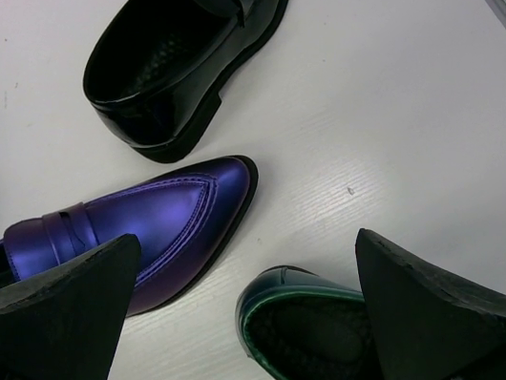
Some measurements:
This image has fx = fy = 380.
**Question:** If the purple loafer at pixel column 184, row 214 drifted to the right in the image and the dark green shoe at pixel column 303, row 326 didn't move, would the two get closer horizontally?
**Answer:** Yes

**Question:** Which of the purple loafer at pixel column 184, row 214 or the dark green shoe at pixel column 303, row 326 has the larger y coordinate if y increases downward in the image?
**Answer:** The dark green shoe

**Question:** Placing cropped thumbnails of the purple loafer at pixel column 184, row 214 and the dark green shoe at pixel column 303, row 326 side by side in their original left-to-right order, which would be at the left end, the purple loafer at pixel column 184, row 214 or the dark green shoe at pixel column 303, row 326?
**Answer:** The purple loafer

